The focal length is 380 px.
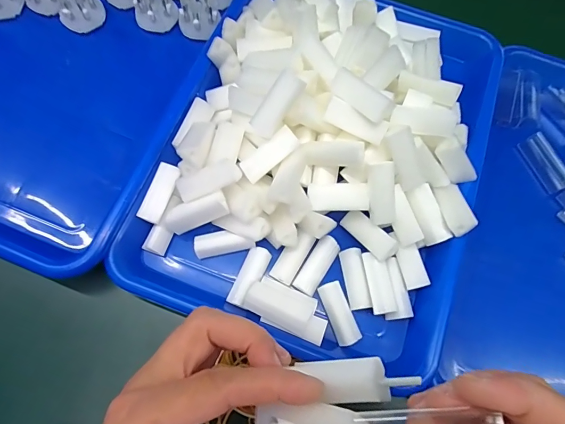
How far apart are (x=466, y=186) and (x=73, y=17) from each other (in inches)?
14.53

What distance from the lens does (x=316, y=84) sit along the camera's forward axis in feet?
0.953

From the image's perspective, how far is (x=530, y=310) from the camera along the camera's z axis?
1.015 feet

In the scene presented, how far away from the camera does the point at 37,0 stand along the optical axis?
34.3cm

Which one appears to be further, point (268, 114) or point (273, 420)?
point (268, 114)

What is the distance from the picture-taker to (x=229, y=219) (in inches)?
11.22

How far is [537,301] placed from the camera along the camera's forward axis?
0.310 meters

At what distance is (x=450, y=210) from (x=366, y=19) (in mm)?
187

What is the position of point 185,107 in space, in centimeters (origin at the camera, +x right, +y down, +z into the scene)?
(-7.8, -8.3, 30.3)

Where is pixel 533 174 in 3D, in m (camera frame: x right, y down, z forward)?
(0.229, -0.034, 0.346)

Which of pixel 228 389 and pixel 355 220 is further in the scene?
pixel 355 220

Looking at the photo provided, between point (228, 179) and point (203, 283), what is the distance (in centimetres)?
8.3

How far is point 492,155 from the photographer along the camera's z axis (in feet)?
1.155

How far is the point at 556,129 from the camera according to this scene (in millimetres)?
371

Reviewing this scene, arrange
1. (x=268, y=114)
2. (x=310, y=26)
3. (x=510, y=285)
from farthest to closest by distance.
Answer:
(x=510, y=285) → (x=310, y=26) → (x=268, y=114)

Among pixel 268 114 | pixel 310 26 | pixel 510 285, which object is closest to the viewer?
pixel 268 114

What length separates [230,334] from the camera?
0.180 metres

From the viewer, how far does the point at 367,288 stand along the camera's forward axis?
0.281 meters

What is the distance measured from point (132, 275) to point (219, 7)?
257mm

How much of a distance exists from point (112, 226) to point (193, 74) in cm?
13.8

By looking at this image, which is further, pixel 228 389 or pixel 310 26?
pixel 310 26

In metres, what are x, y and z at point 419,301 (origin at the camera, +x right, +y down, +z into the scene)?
(0.105, 0.068, 0.290)

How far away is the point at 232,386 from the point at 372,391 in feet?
0.199
